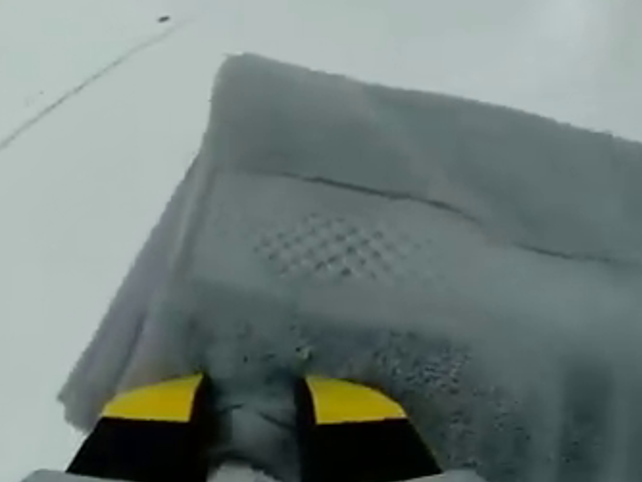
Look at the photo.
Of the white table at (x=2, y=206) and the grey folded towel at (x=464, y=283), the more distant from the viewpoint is the white table.
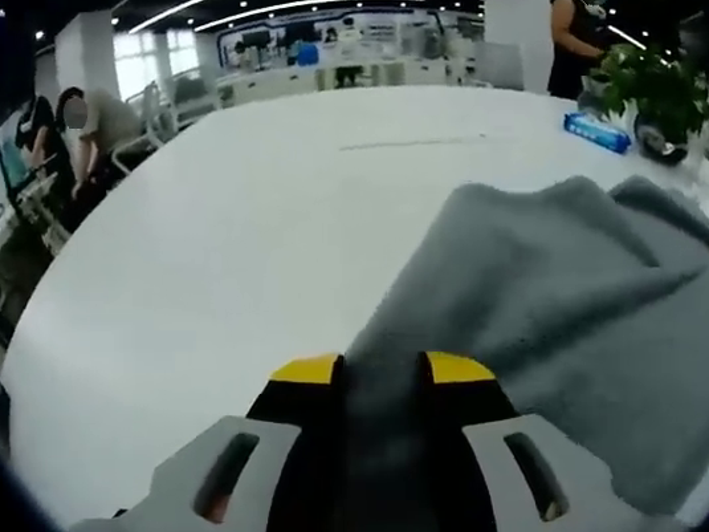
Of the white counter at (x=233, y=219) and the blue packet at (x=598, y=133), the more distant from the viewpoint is the blue packet.
